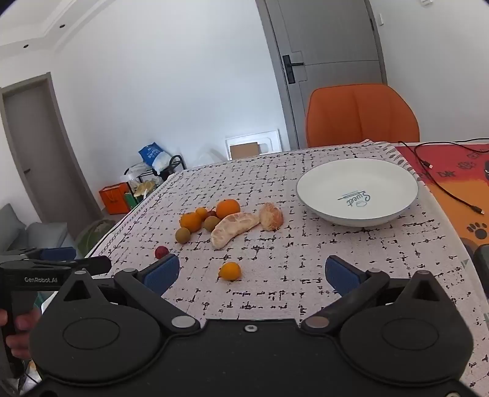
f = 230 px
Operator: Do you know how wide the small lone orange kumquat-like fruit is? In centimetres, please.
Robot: I'd estimate 2.9 cm.
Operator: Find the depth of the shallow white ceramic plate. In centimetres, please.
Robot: Maybe 41.2 cm.
